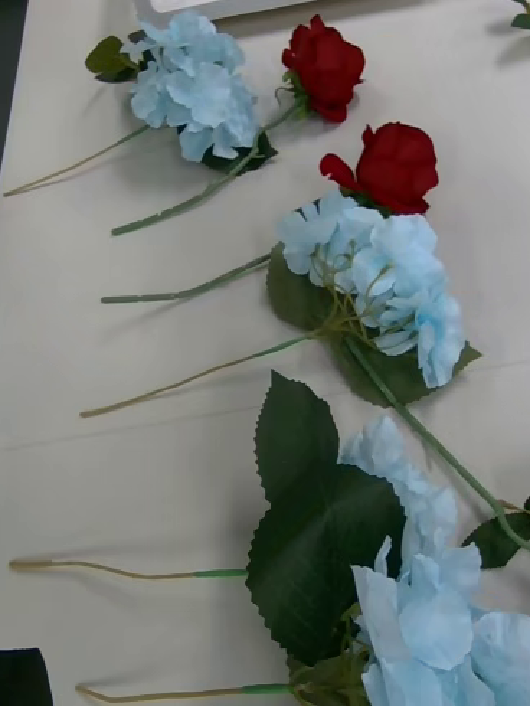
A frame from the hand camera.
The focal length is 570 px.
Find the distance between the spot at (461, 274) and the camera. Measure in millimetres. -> The spot at (461, 274) appears at a camera distance of 476 mm.
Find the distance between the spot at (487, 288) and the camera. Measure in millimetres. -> The spot at (487, 288) appears at a camera distance of 464 mm.
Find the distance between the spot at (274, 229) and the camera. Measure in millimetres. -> The spot at (274, 229) appears at a camera distance of 534 mm.
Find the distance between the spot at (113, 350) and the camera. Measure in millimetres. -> The spot at (113, 350) appears at a camera distance of 499 mm.
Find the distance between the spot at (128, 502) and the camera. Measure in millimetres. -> The spot at (128, 502) appears at a camera distance of 427 mm.
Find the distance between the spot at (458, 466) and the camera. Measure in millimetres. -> The spot at (458, 466) appears at a camera distance of 390 mm.
